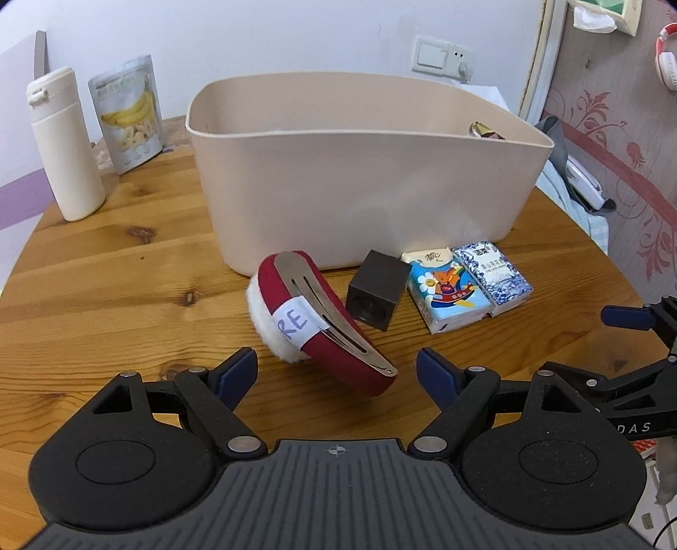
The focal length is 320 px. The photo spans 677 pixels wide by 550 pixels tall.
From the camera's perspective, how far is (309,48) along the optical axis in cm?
51.1

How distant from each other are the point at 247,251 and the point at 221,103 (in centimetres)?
18.3

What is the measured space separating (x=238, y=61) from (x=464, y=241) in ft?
1.799

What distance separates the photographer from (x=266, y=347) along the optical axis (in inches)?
7.83

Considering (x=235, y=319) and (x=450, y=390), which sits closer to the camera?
(x=450, y=390)

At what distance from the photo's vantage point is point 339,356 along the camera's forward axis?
155 mm

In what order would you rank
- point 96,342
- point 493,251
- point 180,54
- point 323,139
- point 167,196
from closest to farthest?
point 323,139
point 96,342
point 493,251
point 167,196
point 180,54

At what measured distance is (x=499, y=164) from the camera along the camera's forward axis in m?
0.194

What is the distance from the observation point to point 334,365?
15.4cm

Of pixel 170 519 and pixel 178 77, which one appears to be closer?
pixel 170 519

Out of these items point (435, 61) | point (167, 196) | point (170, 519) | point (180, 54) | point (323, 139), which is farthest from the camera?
point (435, 61)

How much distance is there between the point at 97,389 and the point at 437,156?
0.882ft

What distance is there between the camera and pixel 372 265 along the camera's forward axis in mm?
213

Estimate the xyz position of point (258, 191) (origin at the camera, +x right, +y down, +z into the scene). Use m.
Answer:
(-0.044, -0.048, 0.169)

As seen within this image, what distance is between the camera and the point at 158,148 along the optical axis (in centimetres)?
39.0

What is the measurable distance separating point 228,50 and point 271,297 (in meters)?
0.563

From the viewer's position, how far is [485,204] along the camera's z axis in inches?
8.83

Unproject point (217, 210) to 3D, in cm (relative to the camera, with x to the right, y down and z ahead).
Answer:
(-7.4, -4.2, 18.4)

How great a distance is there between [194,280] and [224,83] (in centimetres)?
20.2

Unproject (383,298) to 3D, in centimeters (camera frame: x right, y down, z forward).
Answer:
(2.9, 1.3, 19.4)

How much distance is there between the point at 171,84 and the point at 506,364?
690mm

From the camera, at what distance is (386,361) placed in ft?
0.517

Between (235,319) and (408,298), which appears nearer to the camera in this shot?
(235,319)
